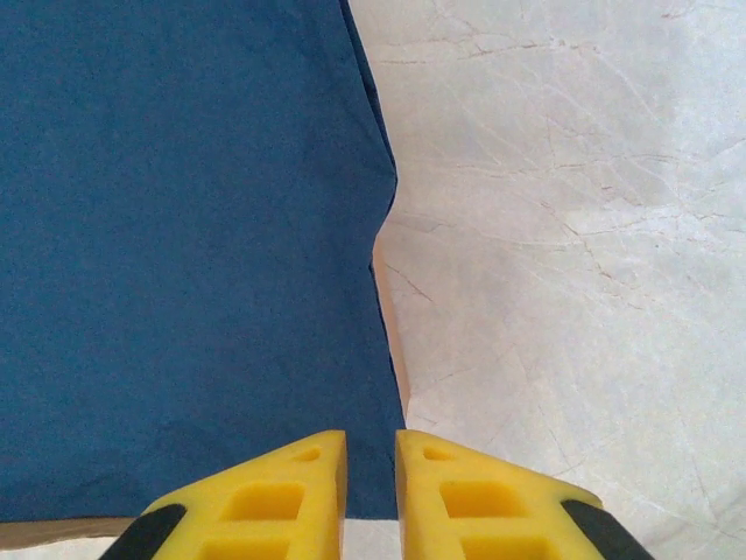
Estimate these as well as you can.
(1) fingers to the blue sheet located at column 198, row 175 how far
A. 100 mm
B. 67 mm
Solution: A
